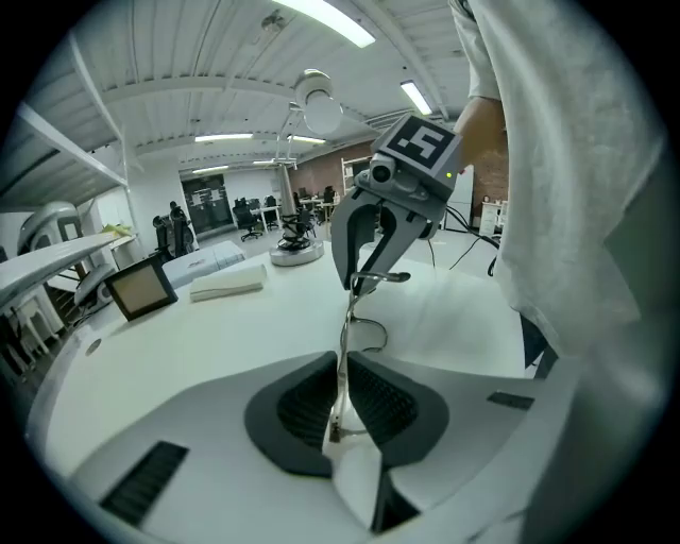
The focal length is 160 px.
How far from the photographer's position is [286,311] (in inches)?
8.84

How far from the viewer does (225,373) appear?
0.441 feet

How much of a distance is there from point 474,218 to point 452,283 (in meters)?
4.39

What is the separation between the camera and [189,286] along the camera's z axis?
31.4 centimetres

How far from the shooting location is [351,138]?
13.206 ft

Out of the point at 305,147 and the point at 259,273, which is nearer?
the point at 259,273

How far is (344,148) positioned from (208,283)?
5572 millimetres

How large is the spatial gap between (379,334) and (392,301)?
65 millimetres

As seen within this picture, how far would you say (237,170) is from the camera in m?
4.36

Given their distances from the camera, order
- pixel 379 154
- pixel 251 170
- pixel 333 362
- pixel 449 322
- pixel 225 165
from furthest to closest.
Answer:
pixel 251 170, pixel 225 165, pixel 449 322, pixel 379 154, pixel 333 362

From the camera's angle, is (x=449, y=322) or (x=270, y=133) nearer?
(x=449, y=322)

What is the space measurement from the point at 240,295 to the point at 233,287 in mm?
23

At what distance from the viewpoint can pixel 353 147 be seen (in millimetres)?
4190

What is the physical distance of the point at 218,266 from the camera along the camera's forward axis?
31.23 inches

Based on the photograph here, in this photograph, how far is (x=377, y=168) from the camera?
13.8 centimetres

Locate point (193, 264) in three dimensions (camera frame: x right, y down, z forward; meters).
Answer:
(-0.926, -0.034, 0.821)

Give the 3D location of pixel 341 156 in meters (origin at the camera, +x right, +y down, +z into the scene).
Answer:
(0.091, -3.539, 4.428)
